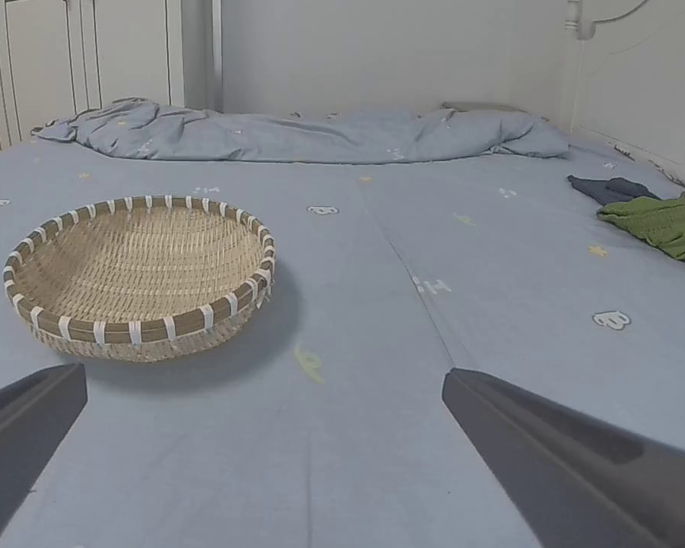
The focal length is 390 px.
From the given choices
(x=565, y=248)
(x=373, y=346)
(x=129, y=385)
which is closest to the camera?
(x=129, y=385)

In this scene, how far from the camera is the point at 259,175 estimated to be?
2.563 feet

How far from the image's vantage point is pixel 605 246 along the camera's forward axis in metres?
0.62

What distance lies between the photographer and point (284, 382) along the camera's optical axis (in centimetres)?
34.7

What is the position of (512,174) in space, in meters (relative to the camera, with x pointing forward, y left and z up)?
(0.913, -0.416, 0.222)

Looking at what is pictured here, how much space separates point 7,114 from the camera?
3.689 ft

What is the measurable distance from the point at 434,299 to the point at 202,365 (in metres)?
0.27

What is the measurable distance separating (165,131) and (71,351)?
0.79 m

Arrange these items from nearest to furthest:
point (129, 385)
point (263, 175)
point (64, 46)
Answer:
1. point (129, 385)
2. point (263, 175)
3. point (64, 46)

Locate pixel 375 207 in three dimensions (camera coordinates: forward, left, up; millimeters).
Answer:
(687, -59, 115)

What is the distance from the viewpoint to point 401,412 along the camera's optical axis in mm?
334

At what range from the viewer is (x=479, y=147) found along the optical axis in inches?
40.86

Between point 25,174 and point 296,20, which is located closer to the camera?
point 25,174

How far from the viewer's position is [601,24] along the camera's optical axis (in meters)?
1.14

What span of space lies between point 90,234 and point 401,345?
0.38m

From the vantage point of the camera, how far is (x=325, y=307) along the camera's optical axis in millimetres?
441

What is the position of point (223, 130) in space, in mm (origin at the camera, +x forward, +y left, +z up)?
(928, 299, 363)

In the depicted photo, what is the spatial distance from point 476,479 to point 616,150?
1.38 meters

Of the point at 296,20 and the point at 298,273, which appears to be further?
the point at 296,20

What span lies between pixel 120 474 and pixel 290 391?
150 mm

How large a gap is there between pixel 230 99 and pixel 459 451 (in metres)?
1.84

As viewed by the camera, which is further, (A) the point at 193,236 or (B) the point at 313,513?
(A) the point at 193,236

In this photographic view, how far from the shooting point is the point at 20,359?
0.30m
